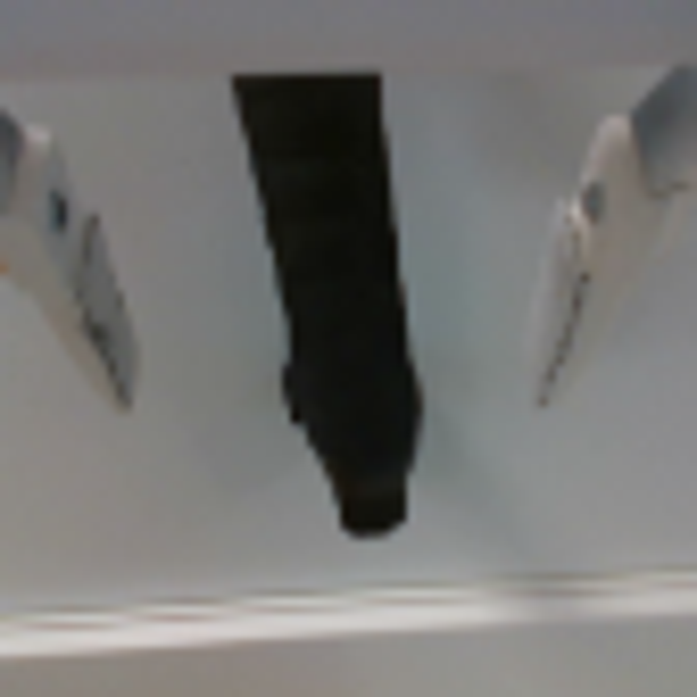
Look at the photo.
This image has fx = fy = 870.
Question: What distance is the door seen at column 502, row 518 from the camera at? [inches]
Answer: That's 13.1 inches.

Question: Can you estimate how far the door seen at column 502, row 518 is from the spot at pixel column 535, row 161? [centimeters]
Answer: That's roughly 14.1 centimeters.

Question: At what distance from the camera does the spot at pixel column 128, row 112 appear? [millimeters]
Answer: It's 250 millimeters away.

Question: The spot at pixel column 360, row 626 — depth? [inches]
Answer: Approximately 14.1 inches.

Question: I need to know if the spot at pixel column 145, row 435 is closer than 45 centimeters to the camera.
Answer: Yep.

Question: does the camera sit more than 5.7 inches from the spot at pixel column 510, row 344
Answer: Yep.

